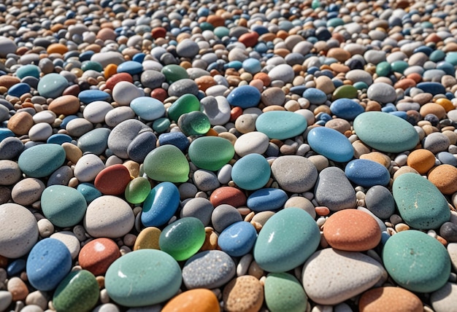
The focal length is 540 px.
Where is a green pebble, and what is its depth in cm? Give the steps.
Position in the image: (416, 261)
Edge pixels: (387, 240), (445, 283)
Span in pixels = √((445 − 387)² + (283 − 240)²) = 72 px
Physical span ≈ 4.7 cm
Depth = focal length × physical span ÷ span in pixels = 540 × 4.7 ÷ 72 = 35.2 cm
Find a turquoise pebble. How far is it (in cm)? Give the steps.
Position in the image: (143, 278)
Edge pixels: (104, 284), (180, 272)
Span in pixels = √((180 − 104)² + (284 − 272)²) = 77 px
Physical span ≈ 4.9 cm
Depth = focal length × physical span ÷ span in pixels = 540 × 4.9 ÷ 77 = 34.4 cm
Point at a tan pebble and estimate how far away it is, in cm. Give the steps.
Position in the image: (421, 160)
Edge pixels: (406, 159), (434, 162)
Span in pixels = √((434 − 406)² + (162 − 159)²) = 28 px
Physical span ≈ 2.2 cm
Depth = focal length × physical span ÷ span in pixels = 540 × 2.2 ÷ 28 = 42.4 cm
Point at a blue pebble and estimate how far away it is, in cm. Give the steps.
Position in the image: (48, 264)
Edge pixels: (38, 289), (58, 240)
Span in pixels = √((58 − 38)² + (289 − 240)²) = 53 px
Physical span ≈ 3.5 cm
Depth = focal length × physical span ÷ span in pixels = 540 × 3.5 ÷ 53 = 35.7 cm
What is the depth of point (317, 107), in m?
0.51
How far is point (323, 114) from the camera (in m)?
0.49
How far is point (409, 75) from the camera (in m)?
0.56
